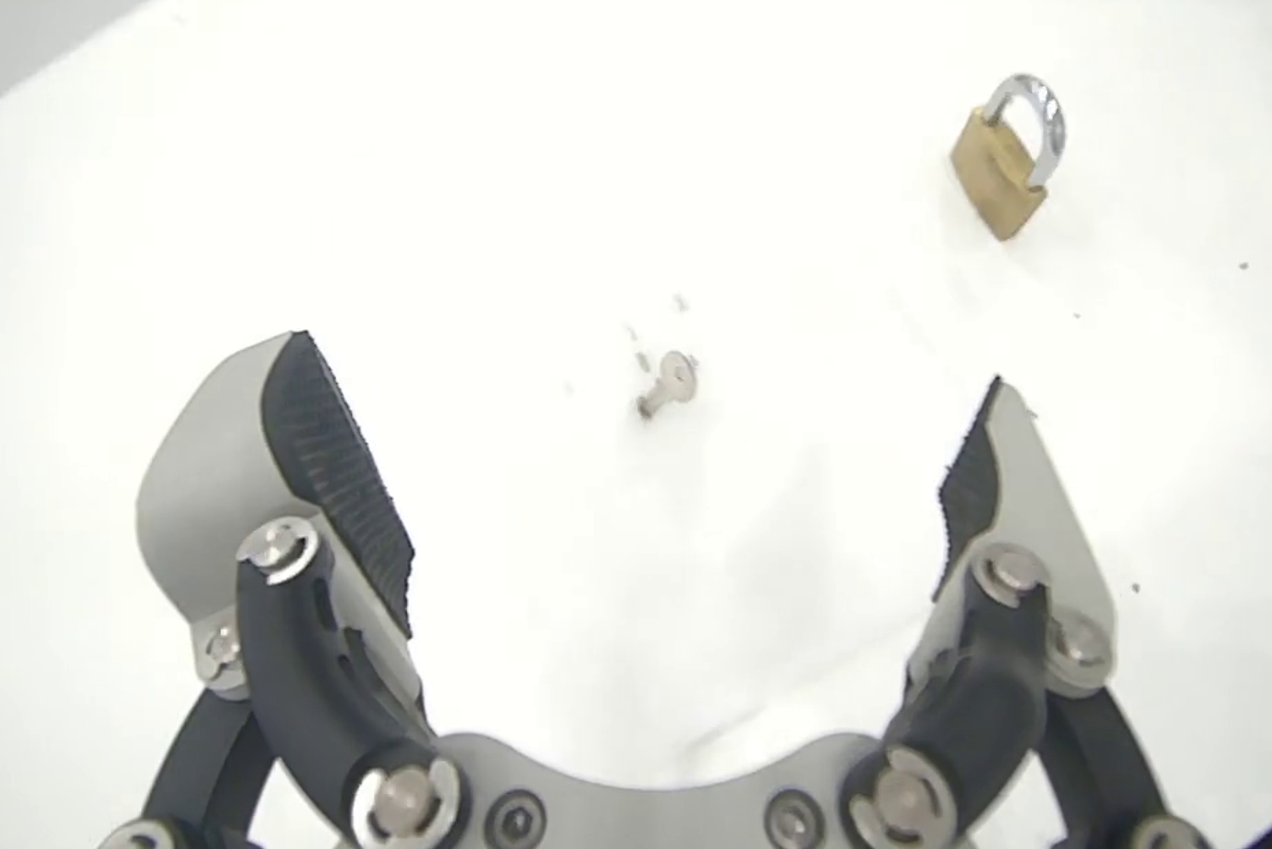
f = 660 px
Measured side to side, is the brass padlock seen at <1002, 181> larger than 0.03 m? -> Yes.
